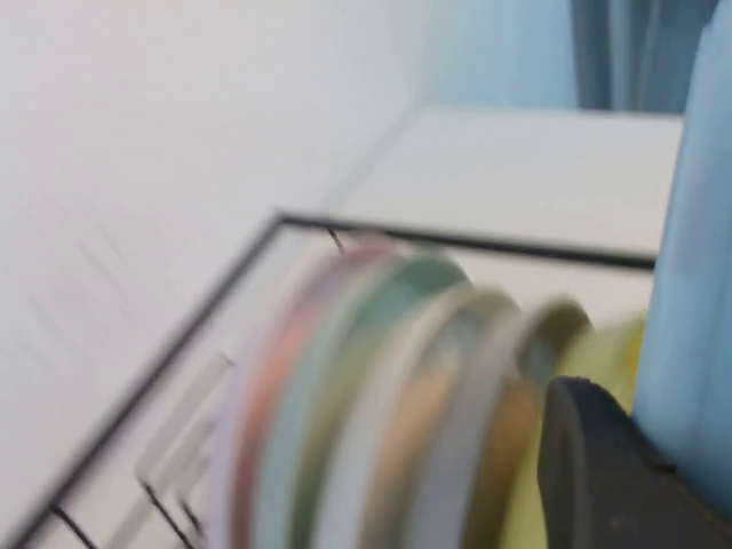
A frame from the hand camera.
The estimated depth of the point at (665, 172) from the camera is 586 millimetres.
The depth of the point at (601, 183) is 603 millimetres.
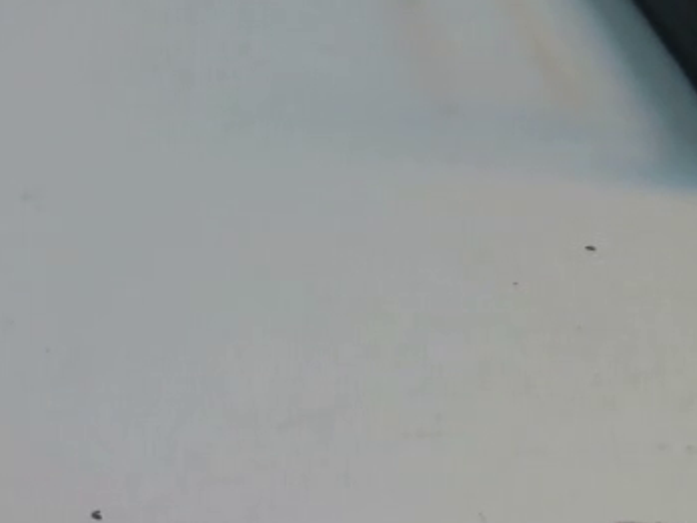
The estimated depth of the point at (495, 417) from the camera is 319 millimetres.
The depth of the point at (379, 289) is 362 millimetres.
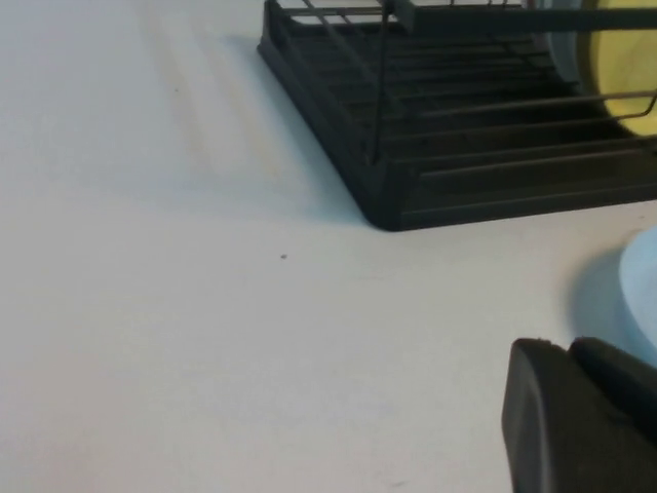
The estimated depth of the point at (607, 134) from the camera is 455 millimetres.
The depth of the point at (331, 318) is 319 millimetres.
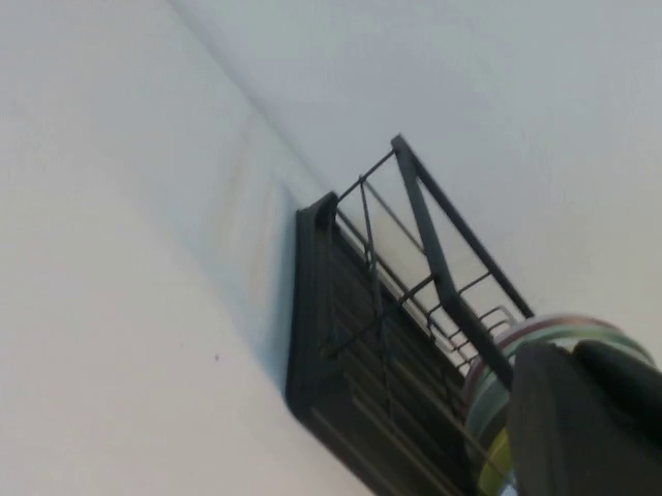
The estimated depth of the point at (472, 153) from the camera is 751 millimetres.
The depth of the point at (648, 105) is 715 millimetres.
